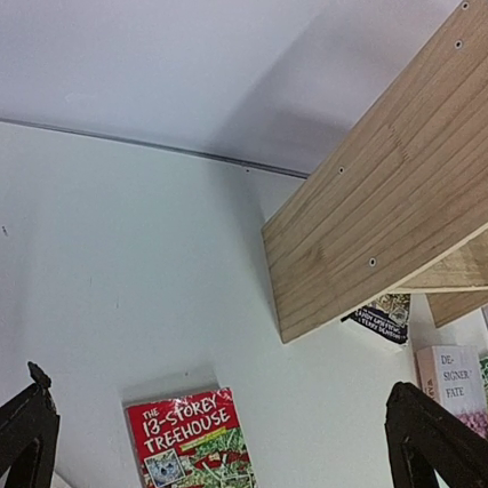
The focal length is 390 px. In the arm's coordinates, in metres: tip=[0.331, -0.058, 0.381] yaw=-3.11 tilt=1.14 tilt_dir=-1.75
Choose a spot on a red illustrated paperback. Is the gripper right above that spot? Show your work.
Red illustrated paperback: pixel (188, 437)
Where the gripper would land: (85, 444)
Gap right in the image ~ 0.118 m
Gap up in the image ~ 0.021 m
Image right, in the arm's axes = (cos(yaw), sin(yaw)) = (cos(-3.11), sin(-3.11)) = (-1.000, -0.032)
Image up, in the arm's axes = (-sin(yaw), cos(yaw)) = (0.032, -1.000)
Move = gap right * image right + gap up * image up = 0.118 * (-1.000, -0.032) + 0.021 * (0.032, -1.000) = (-0.117, -0.025) m
Goal = tip + move = (0.331, -0.058) + (-0.117, -0.025) = (0.214, -0.083) m
Length of the move = sqrt((-0.117)**2 + (-0.025)**2) = 0.120 m
Lined up (within 0.02 m)? 0.120 >= 0.02, so no
